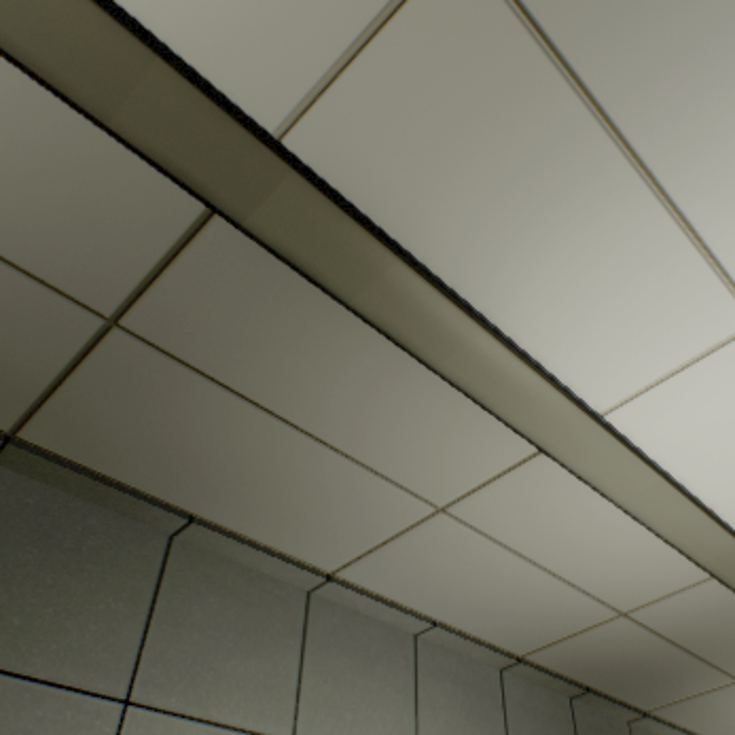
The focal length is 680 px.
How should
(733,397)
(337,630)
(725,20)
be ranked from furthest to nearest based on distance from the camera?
(337,630) → (733,397) → (725,20)

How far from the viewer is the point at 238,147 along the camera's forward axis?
3.93 feet

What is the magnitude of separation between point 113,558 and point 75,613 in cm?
18

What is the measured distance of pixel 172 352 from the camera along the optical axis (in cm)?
159

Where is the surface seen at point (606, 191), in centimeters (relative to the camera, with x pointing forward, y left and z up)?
(125, -45, 33)

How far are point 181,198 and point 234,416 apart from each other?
23.0 inches

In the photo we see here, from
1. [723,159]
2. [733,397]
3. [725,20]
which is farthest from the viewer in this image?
[733,397]

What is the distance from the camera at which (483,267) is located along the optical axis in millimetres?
1384

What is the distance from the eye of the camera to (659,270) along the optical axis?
1360 millimetres

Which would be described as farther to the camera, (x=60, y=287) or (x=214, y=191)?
(x=60, y=287)

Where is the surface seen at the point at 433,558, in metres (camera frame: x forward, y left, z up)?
(2.15, -0.22, -0.62)

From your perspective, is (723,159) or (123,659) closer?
(723,159)

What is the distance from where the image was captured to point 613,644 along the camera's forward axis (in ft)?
8.44

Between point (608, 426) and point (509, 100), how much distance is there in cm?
84

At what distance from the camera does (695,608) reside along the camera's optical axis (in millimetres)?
2354

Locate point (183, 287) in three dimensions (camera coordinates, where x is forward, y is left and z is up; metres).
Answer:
(1.46, 0.36, 0.16)

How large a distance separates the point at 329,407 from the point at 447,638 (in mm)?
1304

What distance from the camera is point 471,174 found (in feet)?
4.10

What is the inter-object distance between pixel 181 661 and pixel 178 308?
98 centimetres

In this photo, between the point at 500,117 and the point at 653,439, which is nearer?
the point at 500,117

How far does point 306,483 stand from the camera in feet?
6.23

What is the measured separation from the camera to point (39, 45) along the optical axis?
1.11 metres

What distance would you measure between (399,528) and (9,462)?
3.40 feet
